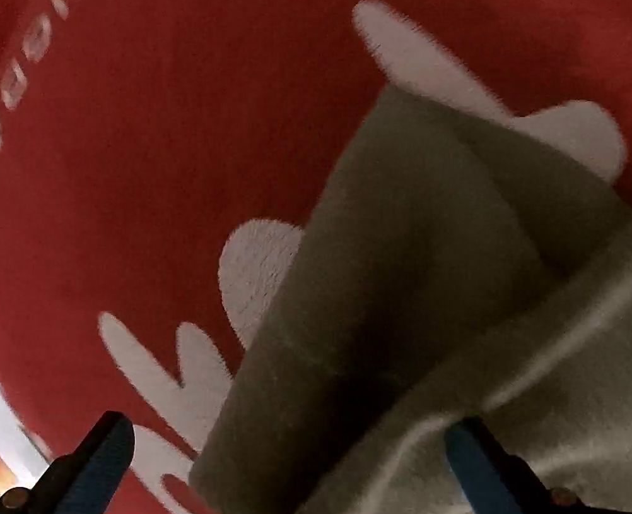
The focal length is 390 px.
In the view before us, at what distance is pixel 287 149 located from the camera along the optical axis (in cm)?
12.7

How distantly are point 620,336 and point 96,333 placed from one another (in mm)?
234

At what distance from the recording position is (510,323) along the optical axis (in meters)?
0.11

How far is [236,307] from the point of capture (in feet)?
0.50

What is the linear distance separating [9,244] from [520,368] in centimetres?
26.9

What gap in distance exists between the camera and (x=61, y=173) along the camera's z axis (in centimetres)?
15.7

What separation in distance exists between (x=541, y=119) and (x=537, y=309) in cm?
6.0

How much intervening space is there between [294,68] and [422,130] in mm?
48

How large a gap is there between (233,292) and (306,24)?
10.6cm

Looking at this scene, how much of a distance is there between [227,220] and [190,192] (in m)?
0.02

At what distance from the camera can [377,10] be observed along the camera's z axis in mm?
111

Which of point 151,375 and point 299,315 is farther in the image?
point 151,375

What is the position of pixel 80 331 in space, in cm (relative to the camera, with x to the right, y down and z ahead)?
(-13.1, 3.8, 18.4)

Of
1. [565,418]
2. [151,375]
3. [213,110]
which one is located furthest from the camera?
[151,375]

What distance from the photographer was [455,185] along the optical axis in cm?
10.9

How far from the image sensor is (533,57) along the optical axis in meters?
0.10

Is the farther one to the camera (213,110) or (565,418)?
(213,110)

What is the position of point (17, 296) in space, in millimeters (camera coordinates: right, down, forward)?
(-193, 19, 196)

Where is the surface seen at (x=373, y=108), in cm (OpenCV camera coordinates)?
(1.8, -4.7, 11.5)

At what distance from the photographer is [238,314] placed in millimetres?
153

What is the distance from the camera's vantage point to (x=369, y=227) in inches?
4.44

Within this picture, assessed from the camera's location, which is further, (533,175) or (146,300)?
(146,300)

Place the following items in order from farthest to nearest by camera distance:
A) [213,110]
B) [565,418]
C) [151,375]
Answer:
[151,375]
[213,110]
[565,418]
